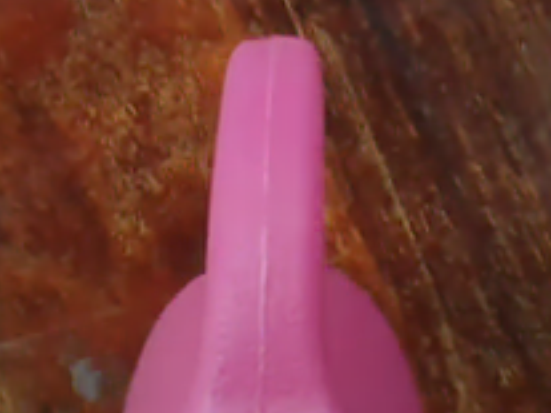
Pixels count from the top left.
What's the camera depth reading for pixel 158,206?
47.9 cm
What's the depth of pixel 432,350 in this frame?
47.0 cm
Check whether the distance from the camera to pixel 504,387 exceeds 110 cm. Answer yes or no.
No
